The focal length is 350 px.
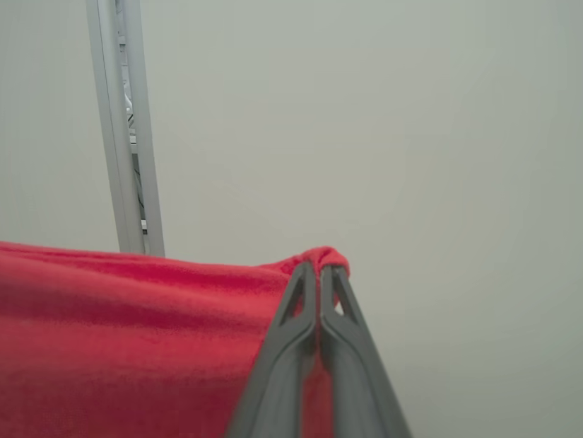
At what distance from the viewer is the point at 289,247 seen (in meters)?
0.590

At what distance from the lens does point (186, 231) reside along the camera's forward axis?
0.617 metres

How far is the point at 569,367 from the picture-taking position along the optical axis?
1.775 ft

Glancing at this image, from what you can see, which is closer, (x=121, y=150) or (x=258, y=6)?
(x=258, y=6)

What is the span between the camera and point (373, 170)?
0.544 meters

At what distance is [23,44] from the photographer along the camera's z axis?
1.937 feet

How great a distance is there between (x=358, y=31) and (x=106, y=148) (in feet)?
1.444

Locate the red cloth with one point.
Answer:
(74, 339)

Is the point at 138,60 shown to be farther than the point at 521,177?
Yes

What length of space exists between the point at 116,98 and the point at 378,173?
1.420 ft

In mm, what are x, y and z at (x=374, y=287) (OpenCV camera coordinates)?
(140, 116, 577)

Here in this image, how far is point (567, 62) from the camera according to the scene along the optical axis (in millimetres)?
467

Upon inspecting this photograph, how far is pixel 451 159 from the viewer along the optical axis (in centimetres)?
52.1

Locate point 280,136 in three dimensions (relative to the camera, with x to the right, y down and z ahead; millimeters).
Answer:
(-18, -129, 561)

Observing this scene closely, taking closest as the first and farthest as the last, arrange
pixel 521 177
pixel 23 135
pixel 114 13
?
pixel 521 177
pixel 114 13
pixel 23 135

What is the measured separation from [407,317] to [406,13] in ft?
1.528

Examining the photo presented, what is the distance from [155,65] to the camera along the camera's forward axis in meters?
0.566

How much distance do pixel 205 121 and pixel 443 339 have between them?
0.538 meters
